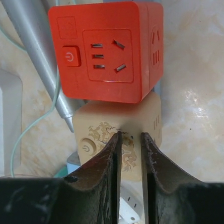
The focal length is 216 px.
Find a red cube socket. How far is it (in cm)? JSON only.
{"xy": [105, 57], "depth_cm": 13.3}
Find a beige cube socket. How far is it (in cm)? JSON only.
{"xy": [93, 129], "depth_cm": 15.8}
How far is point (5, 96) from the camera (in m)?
0.25
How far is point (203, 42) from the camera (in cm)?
19.1
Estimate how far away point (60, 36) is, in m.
0.14
